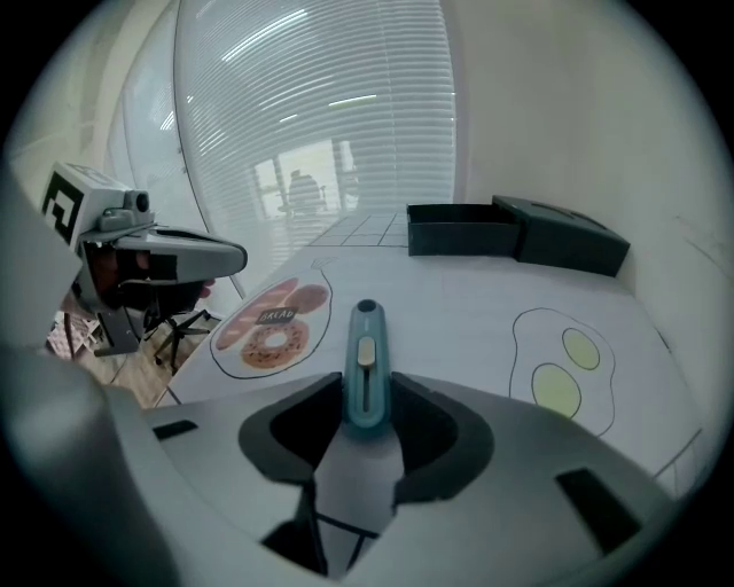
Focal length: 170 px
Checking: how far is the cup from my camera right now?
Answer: No cup in view, so I can't say.
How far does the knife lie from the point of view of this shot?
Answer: I'd estimate 4.5in.
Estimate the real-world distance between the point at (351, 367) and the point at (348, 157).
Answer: Around 19.8in.
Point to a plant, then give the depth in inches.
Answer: I can't tell, because I don't see any plant.
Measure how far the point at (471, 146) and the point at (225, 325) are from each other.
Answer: It's about 21.8in.
